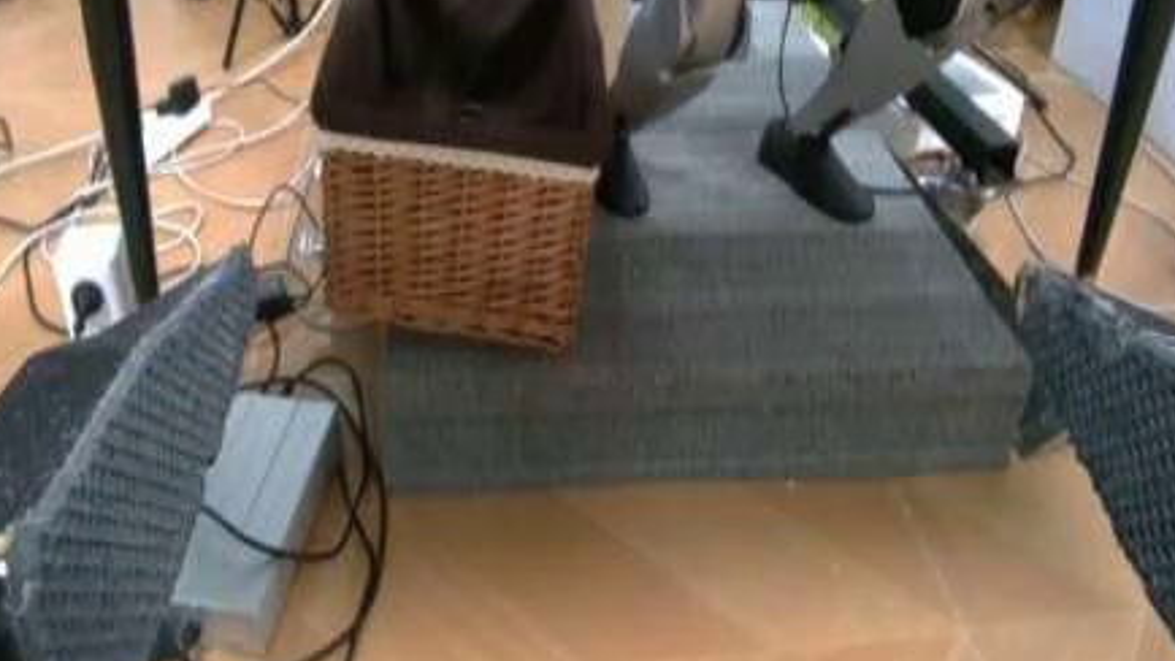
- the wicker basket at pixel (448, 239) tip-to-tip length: 29.5 cm.
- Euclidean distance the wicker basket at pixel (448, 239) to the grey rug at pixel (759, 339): 39.2 cm.
